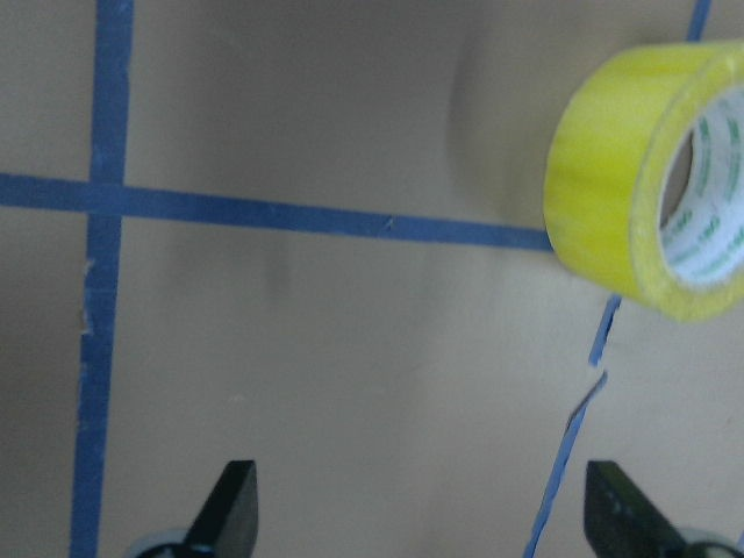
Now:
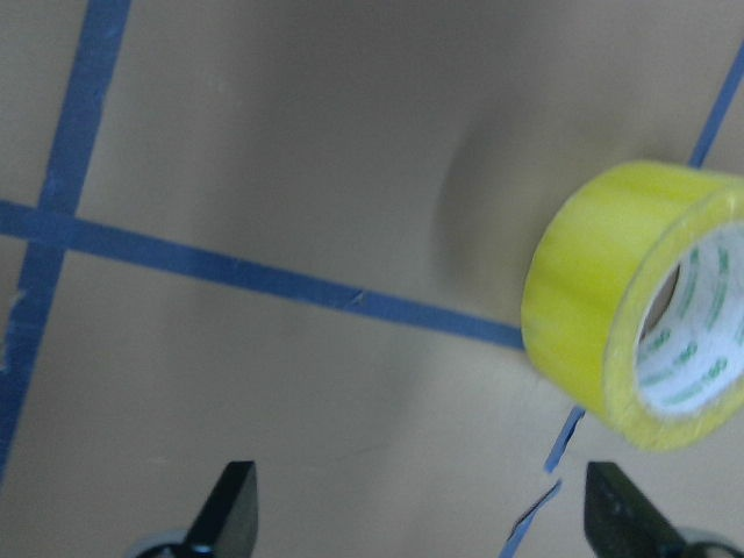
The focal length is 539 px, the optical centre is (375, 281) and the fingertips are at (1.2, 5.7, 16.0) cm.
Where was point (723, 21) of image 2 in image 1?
out of view
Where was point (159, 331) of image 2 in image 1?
[216, 281]
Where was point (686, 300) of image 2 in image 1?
[703, 178]
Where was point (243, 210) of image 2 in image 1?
[271, 156]
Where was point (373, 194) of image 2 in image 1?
[387, 122]
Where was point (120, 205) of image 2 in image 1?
[160, 168]
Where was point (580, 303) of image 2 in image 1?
[598, 191]
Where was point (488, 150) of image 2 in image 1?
[488, 61]
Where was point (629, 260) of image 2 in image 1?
[639, 140]
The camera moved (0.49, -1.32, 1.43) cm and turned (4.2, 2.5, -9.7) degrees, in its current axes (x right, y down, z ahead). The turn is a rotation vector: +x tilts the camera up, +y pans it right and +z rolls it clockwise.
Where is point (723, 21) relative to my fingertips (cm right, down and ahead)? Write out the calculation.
In image 1: out of view, so can't triangulate
Depth ≈ 22.8 cm
Right of the camera = (x - centre x) * depth / focal length = (723 - 375) * 22.8 / 539 = 14.7 cm
Down from the camera = (y - centre y) * depth / focal length = (21 - 281) * 22.8 / 539 = -11.0 cm
From the fingertips = (right, down, depth) - fingertips = (14.7, -11.0, 22.8) - (1.2, 5.7, 16.0) = (13.5, -16.7, 6.8) cm
Between the fingers? no
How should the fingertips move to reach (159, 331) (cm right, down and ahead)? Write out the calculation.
In image 1: (216, 281)
Lens distortion: small
Without the rotation = (216, 281) rotated by (-4.2, -2.5, 9.7) degrees = (189, 291)
Shift in y = 291 - 331 = -40 px
Pixels from centre = 291 - 281 = 10 px
Depth = (focal length * move down - pixels from centre * move ahead) / shift = (539 * (-1.32) - 10 * 1.43) / (-40) = (-711.48 - 14.3) / (-40) = -725.78 / (-40) = 18.1 cm
Right of the camera = (x - centre x) * depth / focal length = (159 - 375) * 18.1 / 539 = -7.3 cm
Down from the camera = (y - centre y) * depth / focal length = (331 - 281) * 18.1 / 539 = 1.7 cm
From the fingertips = (right, down, depth) - fingertips = (-7.3, 1.7, 18.1) - (1.2, 5.7, 16.0) = (-8.5, -4.0, 2.1) cm
Between the fingers? no
